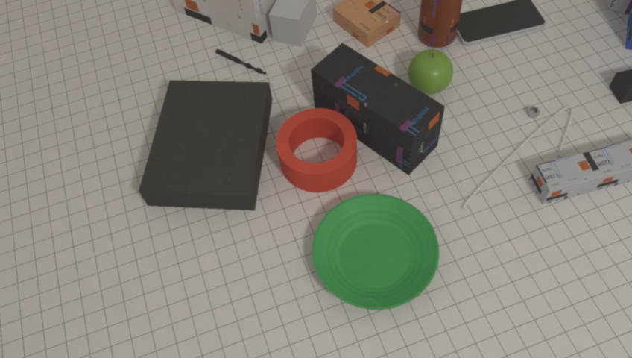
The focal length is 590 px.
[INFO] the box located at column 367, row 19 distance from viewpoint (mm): 945
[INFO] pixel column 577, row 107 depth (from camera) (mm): 865
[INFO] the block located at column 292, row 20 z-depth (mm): 919
